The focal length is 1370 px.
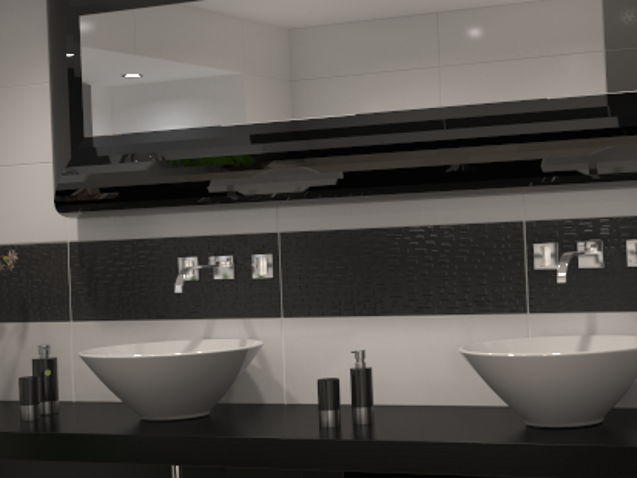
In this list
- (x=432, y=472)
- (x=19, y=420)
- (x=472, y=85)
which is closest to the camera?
(x=432, y=472)

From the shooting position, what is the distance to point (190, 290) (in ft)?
15.3

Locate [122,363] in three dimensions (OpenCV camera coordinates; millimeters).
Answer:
(-563, 360, 4079)

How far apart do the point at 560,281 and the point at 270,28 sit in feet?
3.92

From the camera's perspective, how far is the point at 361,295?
4.34 m

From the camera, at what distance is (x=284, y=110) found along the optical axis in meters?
4.16

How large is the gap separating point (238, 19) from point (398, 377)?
1210 mm

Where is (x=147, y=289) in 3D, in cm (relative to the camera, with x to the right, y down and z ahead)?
(-57, 17, 475)

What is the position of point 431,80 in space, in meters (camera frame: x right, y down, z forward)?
(0.32, -0.45, 3.91)

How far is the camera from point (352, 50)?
4.04 meters

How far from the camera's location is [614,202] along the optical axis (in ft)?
12.8

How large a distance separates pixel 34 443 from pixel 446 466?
133 cm

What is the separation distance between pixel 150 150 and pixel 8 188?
85cm

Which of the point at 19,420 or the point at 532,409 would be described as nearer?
the point at 532,409

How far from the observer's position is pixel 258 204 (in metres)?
4.40

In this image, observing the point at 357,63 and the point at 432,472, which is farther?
the point at 357,63

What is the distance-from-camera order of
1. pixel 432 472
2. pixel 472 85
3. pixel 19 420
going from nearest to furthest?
pixel 432 472
pixel 472 85
pixel 19 420

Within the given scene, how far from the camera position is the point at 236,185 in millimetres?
4326

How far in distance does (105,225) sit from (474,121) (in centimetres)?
155

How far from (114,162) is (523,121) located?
1.42 metres

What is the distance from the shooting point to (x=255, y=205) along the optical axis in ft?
14.5

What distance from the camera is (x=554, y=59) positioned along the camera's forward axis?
372cm
